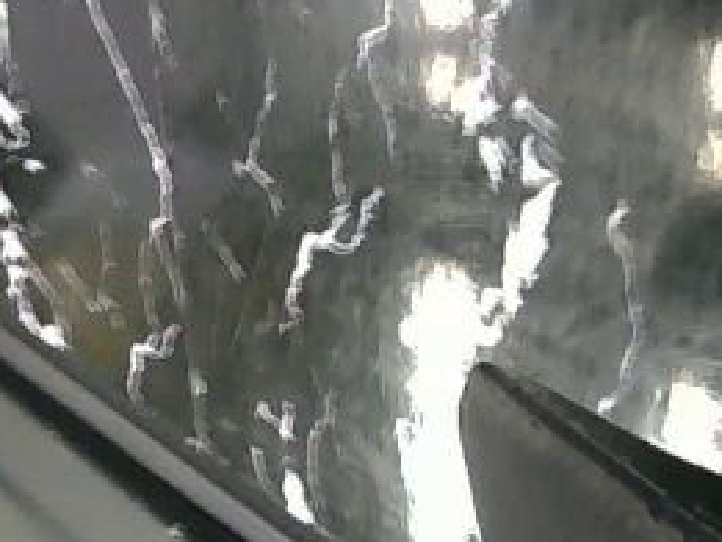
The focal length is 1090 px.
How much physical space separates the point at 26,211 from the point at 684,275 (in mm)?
190

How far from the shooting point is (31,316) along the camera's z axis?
318 millimetres

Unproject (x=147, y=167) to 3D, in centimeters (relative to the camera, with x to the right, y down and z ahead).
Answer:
(-4.8, -2.3, 23.8)

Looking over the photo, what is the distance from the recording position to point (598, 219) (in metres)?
0.163

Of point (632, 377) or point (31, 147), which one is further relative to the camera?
point (31, 147)

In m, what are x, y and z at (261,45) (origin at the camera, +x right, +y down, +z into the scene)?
(-0.018, -0.041, 0.194)

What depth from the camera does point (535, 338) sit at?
0.182m

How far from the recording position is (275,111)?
20.0cm

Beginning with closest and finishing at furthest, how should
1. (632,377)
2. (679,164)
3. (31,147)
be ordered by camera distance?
(679,164) → (632,377) → (31,147)

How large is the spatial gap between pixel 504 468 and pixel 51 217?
17.7cm

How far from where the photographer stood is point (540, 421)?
128 mm

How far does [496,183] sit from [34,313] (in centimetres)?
18.7

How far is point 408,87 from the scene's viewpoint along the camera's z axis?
176 millimetres

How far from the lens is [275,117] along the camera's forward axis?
201mm

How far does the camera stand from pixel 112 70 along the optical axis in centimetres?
23.0

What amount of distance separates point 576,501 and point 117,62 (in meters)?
0.150

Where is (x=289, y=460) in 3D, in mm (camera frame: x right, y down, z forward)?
(-17, 44, 252)

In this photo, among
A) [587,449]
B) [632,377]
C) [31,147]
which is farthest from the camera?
[31,147]

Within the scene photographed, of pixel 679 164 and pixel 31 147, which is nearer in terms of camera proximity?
pixel 679 164

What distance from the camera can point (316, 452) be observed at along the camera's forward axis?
24.2cm

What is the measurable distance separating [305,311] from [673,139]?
0.092 m

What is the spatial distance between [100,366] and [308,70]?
14.2 cm
